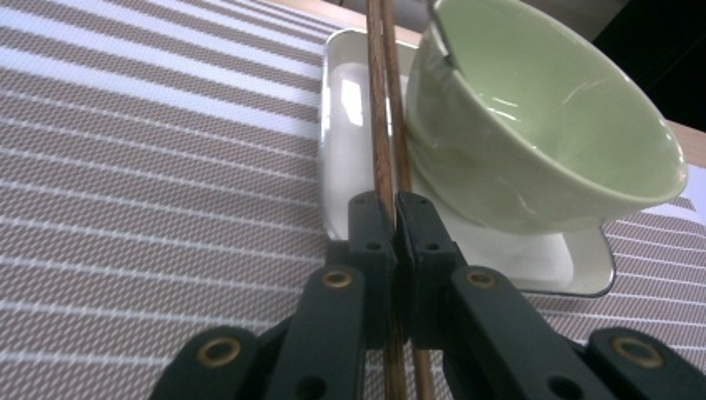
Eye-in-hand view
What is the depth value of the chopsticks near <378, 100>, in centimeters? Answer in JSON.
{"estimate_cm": 14.2}

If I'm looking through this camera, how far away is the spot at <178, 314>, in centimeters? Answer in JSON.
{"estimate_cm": 11.4}

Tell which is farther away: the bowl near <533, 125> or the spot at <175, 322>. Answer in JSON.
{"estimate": "bowl near <533, 125>"}

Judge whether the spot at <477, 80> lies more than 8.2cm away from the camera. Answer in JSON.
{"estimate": true}

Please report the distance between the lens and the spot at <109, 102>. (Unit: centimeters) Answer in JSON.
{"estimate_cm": 14.6}

